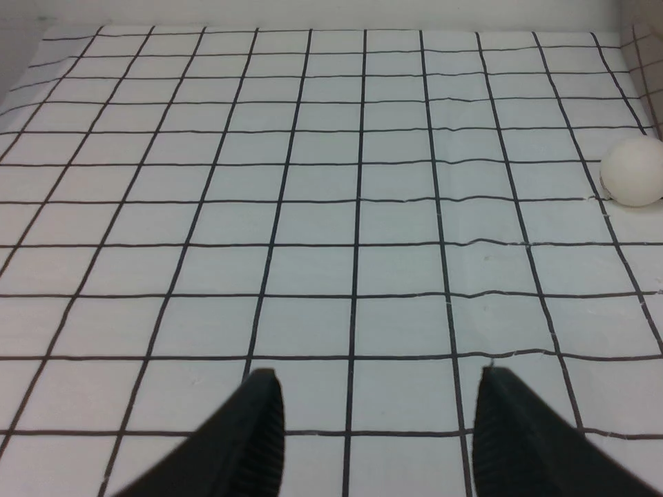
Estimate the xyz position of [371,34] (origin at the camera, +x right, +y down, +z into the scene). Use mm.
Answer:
(36, -191, 560)

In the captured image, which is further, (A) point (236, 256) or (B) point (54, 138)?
(B) point (54, 138)

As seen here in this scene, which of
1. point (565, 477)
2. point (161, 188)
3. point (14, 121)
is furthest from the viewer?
point (14, 121)

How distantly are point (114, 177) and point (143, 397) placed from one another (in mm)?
179

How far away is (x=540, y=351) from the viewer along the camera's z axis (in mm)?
288

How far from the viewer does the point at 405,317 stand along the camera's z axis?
1.012 feet

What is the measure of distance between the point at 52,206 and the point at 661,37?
0.362 m

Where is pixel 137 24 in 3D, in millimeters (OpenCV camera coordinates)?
(-178, -207, 592)

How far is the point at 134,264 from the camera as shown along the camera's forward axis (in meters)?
0.348

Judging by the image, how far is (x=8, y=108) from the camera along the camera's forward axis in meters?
0.486

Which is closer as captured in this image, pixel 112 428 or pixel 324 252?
pixel 112 428

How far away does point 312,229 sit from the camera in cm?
36.4

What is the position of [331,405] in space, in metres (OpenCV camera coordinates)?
(0.000, 0.069, 0.272)

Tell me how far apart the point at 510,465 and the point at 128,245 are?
0.304m

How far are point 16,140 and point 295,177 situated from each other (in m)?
0.202

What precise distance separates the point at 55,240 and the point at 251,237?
0.110 m

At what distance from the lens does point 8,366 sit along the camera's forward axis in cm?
29.9

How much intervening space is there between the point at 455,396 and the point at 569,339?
6.6 centimetres

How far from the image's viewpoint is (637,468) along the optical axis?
24.2cm

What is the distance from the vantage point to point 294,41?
55.7 cm

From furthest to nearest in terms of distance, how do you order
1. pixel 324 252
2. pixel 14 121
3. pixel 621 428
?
pixel 14 121 > pixel 324 252 > pixel 621 428

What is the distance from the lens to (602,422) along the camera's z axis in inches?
10.16

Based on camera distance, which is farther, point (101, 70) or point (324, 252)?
point (101, 70)
